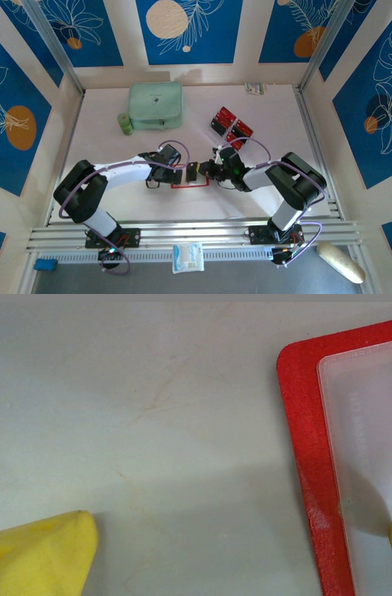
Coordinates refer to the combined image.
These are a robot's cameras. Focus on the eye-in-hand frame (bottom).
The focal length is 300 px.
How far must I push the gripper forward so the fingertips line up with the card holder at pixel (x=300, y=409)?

about 14 mm

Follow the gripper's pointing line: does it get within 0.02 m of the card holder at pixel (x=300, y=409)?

no

